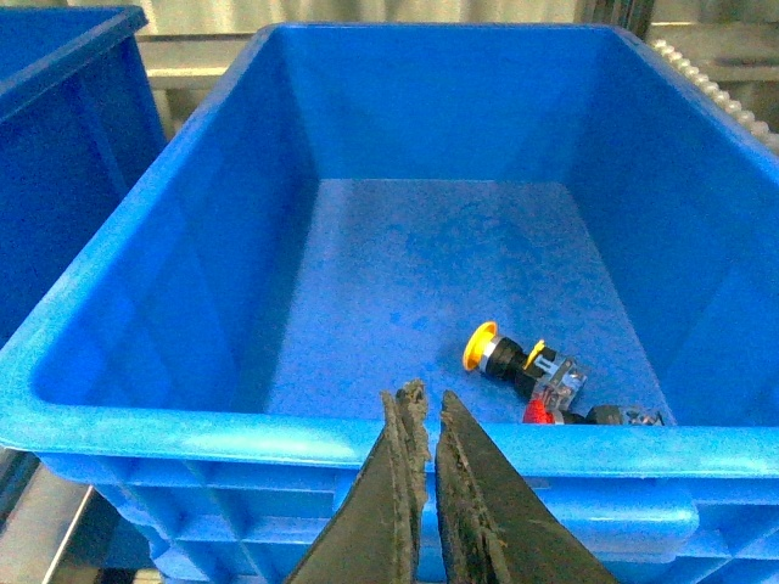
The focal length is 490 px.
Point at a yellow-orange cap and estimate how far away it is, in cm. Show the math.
Location: (475, 349)
Edge pixels: (465, 366), (491, 321)
Size in pixels = √((491 − 465)² + (366 − 321)²) = 52 px
True size ≈ 3.9 cm
Depth = focal length × true size ÷ size in pixels = 490 × 3.9 ÷ 52 = 36.8 cm
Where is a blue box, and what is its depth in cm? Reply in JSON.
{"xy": [380, 189], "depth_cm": 55.9}
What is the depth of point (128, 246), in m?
0.206
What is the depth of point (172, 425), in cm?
13.7
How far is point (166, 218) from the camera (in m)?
0.242
